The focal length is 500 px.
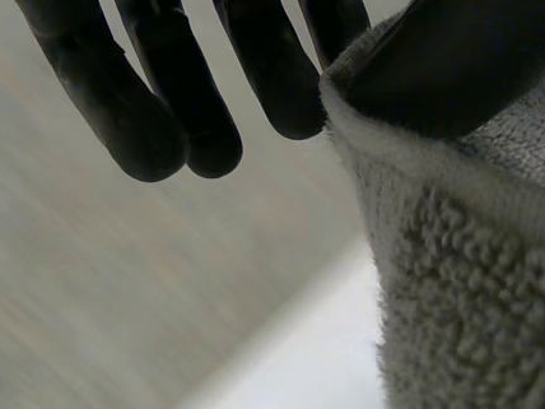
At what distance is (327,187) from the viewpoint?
0.63 metres

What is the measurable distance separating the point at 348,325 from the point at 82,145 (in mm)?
346

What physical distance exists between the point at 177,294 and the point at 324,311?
171 mm

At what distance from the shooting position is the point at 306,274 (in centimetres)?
63.4

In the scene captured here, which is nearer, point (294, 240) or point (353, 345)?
point (353, 345)

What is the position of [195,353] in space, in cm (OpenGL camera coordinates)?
(-9.1, -17.7, -60.5)

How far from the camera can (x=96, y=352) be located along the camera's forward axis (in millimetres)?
574

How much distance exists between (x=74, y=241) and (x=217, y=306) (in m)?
0.18

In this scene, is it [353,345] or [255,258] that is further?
[255,258]

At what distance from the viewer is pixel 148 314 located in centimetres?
58.6

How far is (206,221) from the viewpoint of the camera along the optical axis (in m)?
0.59

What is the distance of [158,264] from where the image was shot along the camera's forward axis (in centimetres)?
58.3

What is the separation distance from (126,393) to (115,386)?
0.01 metres

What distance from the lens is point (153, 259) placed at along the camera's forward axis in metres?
0.58

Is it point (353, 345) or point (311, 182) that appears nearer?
point (353, 345)

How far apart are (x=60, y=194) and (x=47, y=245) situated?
57mm

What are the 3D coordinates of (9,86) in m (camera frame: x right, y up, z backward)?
(-0.273, 0.123, -0.524)

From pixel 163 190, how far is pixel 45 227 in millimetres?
130

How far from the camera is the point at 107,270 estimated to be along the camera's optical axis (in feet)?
1.87

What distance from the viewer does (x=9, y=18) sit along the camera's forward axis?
0.52m

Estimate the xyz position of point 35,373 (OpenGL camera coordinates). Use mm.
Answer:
(-257, -184, -560)
